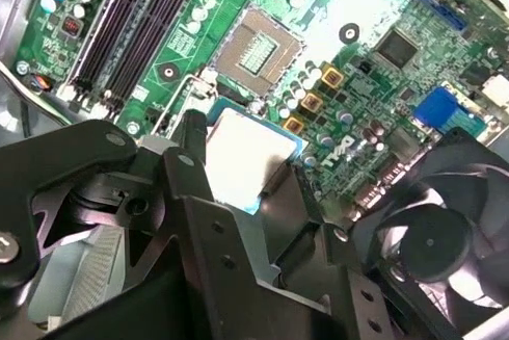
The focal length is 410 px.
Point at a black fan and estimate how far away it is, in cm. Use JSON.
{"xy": [454, 240], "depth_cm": 18.0}
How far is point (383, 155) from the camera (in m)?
0.276
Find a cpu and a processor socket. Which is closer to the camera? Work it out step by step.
Cpu: at (248, 152), depth ≈ 15.1 cm
Processor socket: at (259, 48), depth ≈ 23.4 cm
Depths: 15.1 < 23.4
Answer: cpu
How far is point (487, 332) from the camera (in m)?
0.153
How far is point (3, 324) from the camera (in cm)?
6.5
